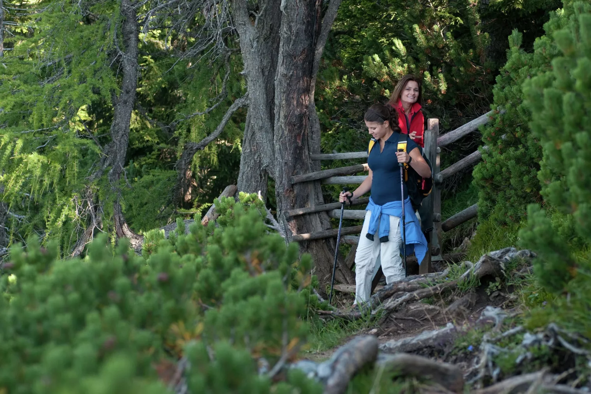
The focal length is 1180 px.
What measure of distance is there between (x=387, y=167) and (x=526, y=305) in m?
3.18

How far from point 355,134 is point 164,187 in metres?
3.58

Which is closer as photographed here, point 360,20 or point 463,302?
point 463,302

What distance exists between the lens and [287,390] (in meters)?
4.00

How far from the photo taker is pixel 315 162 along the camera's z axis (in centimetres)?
1566

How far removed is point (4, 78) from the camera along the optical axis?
50.8 ft

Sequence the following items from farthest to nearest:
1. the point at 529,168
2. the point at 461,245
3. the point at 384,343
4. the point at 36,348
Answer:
the point at 461,245
the point at 529,168
the point at 384,343
the point at 36,348

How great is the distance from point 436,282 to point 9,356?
19.3 ft

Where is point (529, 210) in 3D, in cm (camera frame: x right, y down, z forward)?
(128, 8, 647)

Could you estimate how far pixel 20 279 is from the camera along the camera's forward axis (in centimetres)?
575

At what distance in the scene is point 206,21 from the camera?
16.4m

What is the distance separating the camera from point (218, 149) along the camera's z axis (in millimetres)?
22797

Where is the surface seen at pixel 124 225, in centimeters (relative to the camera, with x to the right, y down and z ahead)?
(-254, 42, 1752)

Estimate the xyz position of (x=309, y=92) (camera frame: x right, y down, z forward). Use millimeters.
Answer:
(175, -1318, 14937)

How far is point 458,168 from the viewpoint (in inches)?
538

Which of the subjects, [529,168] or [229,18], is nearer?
[529,168]

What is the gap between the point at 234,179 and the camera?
2530 centimetres

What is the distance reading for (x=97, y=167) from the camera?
692 inches

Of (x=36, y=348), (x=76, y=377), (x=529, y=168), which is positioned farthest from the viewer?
(x=529, y=168)

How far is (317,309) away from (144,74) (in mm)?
13921

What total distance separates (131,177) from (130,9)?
20.1 feet

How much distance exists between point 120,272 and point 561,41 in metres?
2.54

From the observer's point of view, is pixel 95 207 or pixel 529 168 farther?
pixel 95 207
